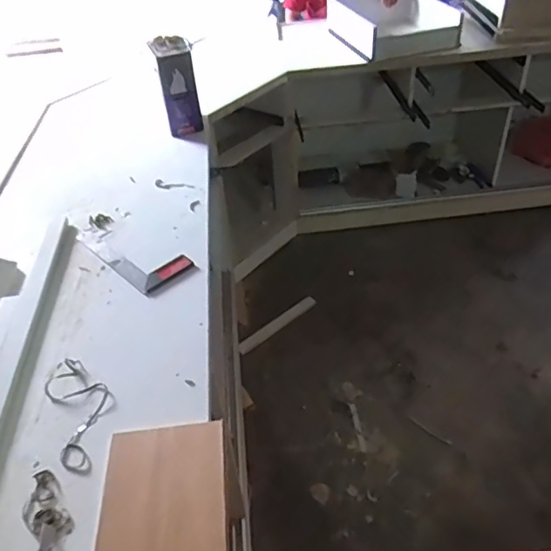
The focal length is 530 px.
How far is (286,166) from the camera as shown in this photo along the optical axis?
7.736ft

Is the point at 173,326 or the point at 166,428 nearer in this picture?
the point at 166,428

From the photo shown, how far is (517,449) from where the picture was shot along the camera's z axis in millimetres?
1663

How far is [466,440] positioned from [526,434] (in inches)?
8.00

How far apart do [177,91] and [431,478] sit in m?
1.364

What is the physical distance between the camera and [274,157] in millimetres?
2351

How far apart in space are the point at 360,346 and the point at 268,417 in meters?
0.466

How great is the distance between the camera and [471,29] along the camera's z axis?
2.212 meters

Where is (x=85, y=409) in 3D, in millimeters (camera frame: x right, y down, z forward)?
(-311, 220, 863)

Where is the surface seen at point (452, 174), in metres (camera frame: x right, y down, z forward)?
(0.880, -0.499, 2.606)

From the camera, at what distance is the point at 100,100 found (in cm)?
188.5

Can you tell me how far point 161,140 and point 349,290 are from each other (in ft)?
3.228

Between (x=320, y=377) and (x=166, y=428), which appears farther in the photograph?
(x=320, y=377)

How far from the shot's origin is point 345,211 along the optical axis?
2.614 meters

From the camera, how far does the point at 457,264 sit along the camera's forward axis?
7.127 ft

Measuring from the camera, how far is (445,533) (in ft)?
4.610

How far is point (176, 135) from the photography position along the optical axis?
1.631 m

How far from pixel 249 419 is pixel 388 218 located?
133.4cm

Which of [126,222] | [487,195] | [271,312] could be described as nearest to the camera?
[126,222]

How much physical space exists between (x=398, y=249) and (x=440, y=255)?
173 mm

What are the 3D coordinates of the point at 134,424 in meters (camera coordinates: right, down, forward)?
(-0.224, 0.236, 0.836)

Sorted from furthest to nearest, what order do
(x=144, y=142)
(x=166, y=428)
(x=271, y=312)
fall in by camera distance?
(x=271, y=312) > (x=144, y=142) > (x=166, y=428)

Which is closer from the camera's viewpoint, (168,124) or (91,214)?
(91,214)
